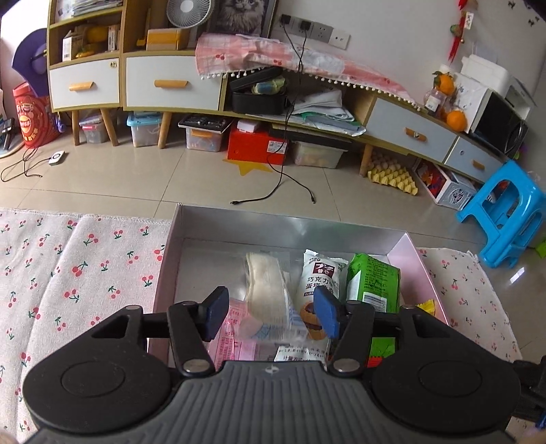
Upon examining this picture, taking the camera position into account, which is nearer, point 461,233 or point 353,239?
point 353,239

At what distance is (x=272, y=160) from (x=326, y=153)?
0.227 meters

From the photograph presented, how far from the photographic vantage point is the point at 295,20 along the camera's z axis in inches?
29.34

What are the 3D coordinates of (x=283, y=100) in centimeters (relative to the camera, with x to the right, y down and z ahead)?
(4.3, -45.5, 79.7)

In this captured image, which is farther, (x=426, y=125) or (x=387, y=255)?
(x=426, y=125)

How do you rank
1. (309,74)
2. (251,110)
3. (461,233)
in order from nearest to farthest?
(309,74)
(251,110)
(461,233)

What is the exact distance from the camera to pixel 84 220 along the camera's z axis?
22.5 centimetres

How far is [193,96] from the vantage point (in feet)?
2.470

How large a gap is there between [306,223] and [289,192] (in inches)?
25.60

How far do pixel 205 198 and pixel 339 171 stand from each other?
1.934ft

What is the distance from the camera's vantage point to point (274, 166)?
3.169 ft

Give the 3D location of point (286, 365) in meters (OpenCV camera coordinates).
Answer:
(0.004, 0.035, 0.060)

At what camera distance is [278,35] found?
2.623 ft

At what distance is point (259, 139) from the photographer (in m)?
0.890

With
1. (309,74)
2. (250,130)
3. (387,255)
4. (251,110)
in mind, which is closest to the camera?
(387,255)

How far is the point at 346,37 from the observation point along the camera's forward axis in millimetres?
815

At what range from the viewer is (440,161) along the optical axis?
0.960 metres

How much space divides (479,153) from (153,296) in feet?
4.637

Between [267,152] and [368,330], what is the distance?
0.917m

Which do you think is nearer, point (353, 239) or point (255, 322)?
point (255, 322)

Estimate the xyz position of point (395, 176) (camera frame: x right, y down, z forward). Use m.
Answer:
(0.595, -0.268, 1.092)

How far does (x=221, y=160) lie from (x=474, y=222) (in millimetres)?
1354

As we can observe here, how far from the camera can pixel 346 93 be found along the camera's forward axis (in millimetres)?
930
